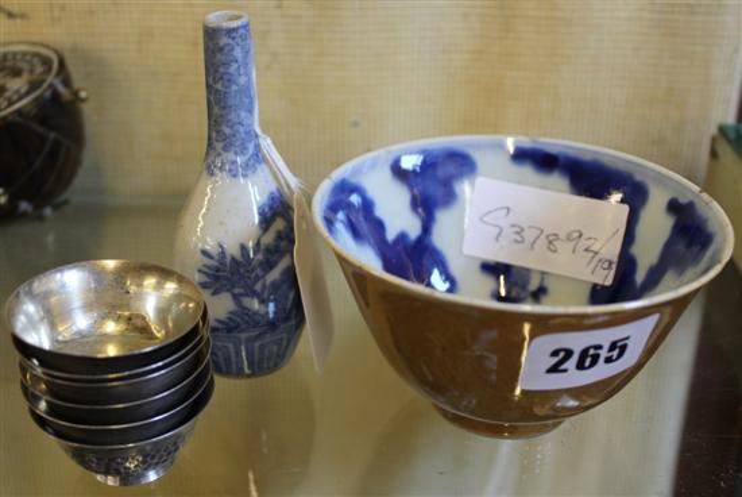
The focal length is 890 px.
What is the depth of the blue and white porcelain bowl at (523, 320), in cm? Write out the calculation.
Edge pixels: (317, 231), (734, 231)
Physical span ~ 22.7 cm
Span in the image = 734 - 317 = 417 px
Depth = focal length * physical span / span in the image = 890 * 22.7 / 417 = 48.4 cm
